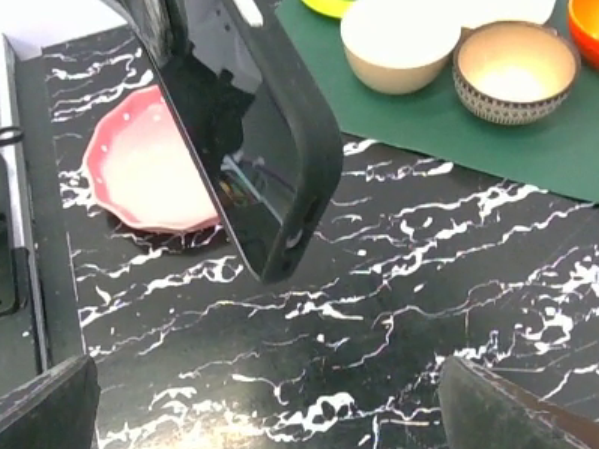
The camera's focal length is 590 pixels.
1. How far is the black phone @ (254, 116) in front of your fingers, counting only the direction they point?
52mm
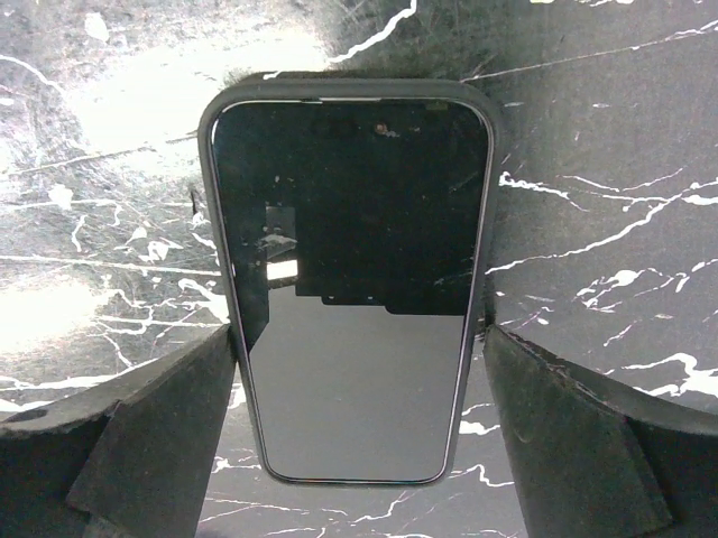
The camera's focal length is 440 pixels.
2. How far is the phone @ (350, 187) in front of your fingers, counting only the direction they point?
8mm
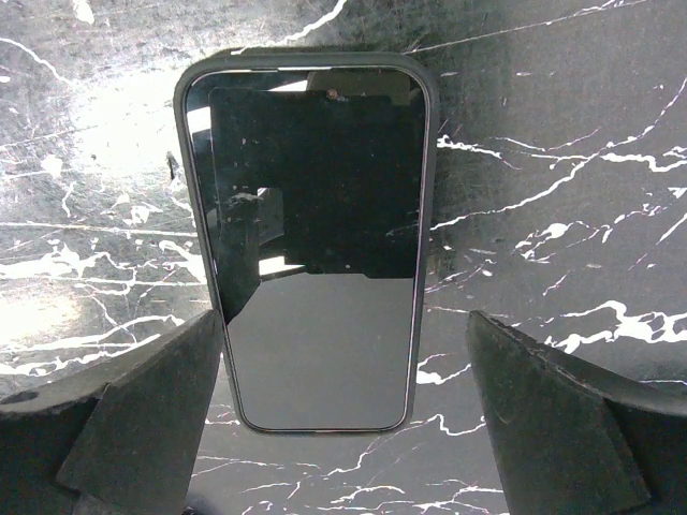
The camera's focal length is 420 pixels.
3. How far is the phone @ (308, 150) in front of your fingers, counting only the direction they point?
23mm
